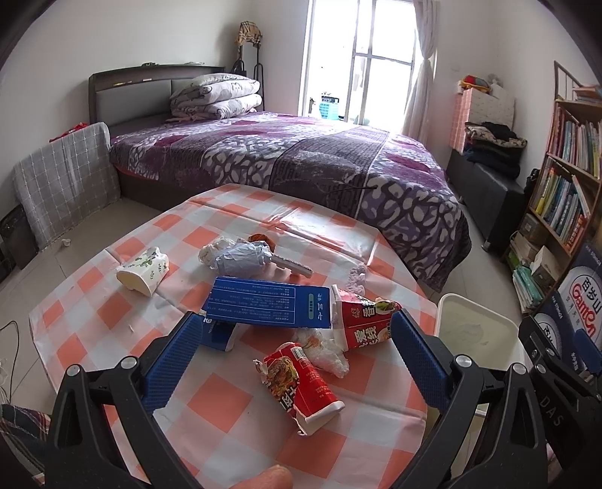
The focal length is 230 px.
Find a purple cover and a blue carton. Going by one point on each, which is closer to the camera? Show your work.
Purple cover: at (381, 179), depth ≈ 55.5 cm
Blue carton: at (260, 302), depth ≈ 26.5 cm
Compare the depths: 26.5 < 55.5
Closer to the camera: blue carton
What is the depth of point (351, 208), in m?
0.58
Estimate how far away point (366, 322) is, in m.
0.26
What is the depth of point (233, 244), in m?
0.39
